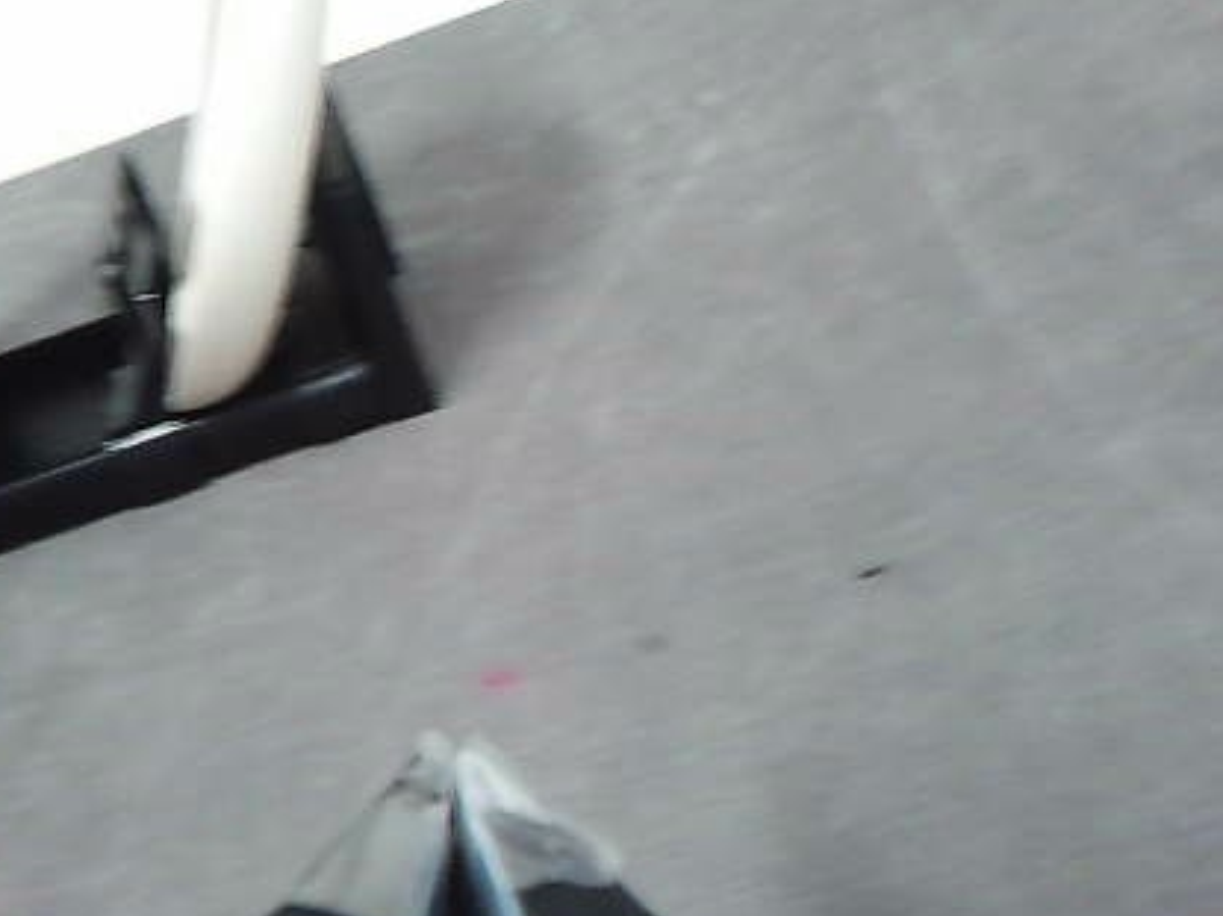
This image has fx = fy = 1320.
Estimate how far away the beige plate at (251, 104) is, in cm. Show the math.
Physical size ≈ 3.3 cm
Opposite edges: (194, 109), (319, 128)
Apparent size = √((319 - 194)² + (128 - 109)²) = 126 px
Distance = focal length × physical size / apparent size = 1320 × 3.3 / 126 = 34.6 cm
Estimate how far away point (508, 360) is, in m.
0.425
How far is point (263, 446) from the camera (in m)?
0.415
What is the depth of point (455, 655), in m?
0.320
